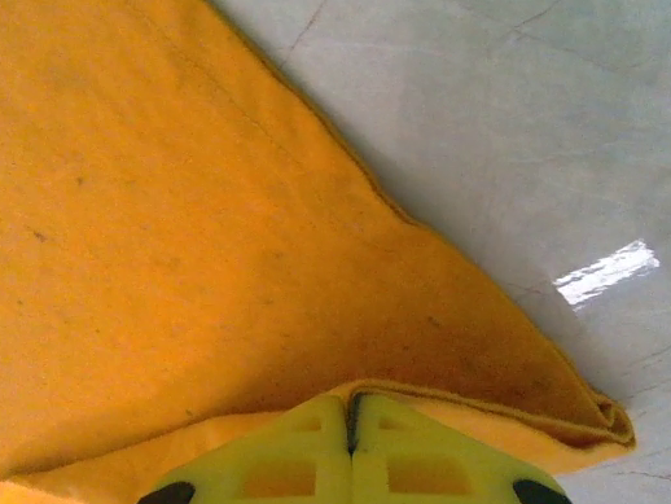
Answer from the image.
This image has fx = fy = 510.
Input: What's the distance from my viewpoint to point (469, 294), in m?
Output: The depth of point (469, 294) is 0.13 metres.
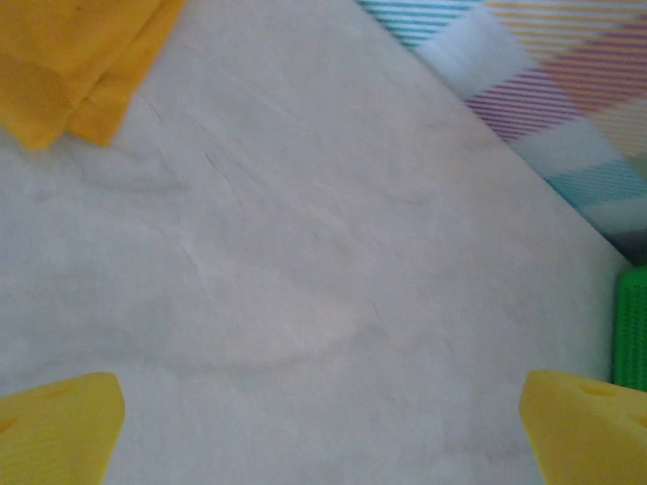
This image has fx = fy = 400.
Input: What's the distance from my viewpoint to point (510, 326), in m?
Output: The depth of point (510, 326) is 0.44 metres.
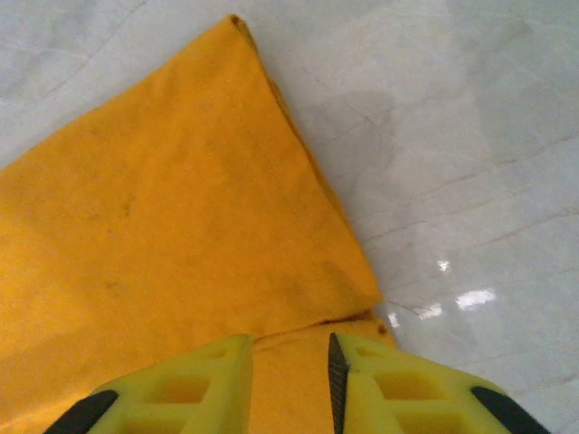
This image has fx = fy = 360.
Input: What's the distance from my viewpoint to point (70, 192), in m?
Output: The depth of point (70, 192) is 0.16 metres.
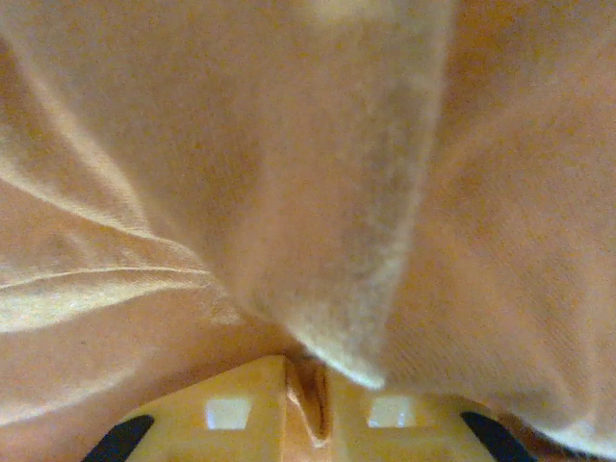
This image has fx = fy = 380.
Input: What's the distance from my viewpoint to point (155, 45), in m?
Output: The depth of point (155, 45) is 0.06 metres.
